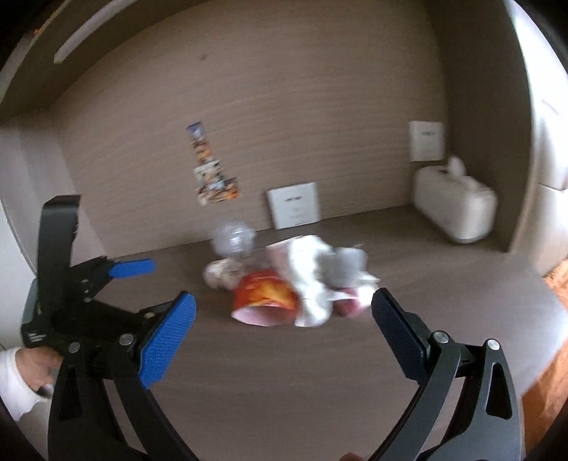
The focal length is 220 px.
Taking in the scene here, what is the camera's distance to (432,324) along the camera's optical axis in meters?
0.19

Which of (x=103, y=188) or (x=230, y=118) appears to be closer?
(x=230, y=118)

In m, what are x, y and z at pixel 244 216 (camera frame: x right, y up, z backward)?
(-0.077, 0.032, -0.433)

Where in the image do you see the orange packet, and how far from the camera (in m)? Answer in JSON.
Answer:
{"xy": [265, 295], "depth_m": 0.234}

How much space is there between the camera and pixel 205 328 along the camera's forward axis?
257 mm

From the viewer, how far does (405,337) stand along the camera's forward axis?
71 mm

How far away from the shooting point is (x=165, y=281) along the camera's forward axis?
35.9cm

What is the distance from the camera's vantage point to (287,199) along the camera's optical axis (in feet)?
1.33

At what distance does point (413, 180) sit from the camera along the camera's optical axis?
395mm

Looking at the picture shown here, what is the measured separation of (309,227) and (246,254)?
0.482 ft

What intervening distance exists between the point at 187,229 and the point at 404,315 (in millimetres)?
452

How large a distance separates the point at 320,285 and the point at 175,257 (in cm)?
33.3

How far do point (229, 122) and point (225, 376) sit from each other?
37.7 cm

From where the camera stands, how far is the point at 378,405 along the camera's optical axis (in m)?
0.14

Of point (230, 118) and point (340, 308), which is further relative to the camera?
point (230, 118)

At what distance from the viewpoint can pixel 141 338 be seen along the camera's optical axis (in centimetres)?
6.4

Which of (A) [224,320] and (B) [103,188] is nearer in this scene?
(A) [224,320]

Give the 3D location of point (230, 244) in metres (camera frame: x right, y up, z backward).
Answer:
(-0.079, -0.017, -0.324)
